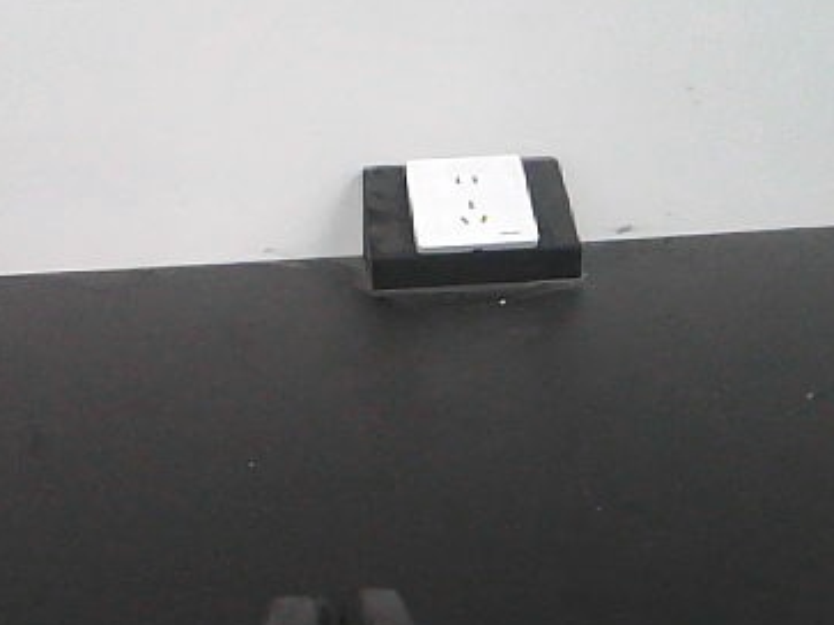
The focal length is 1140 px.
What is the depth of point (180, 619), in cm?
41.8
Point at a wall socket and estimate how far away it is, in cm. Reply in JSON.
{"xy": [467, 201], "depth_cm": 80.7}
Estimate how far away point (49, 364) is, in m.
0.666
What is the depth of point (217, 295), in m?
0.777
